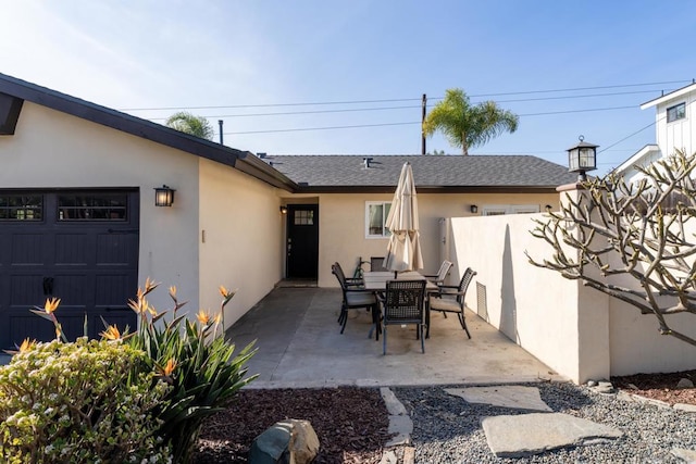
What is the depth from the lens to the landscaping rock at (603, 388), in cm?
407.8
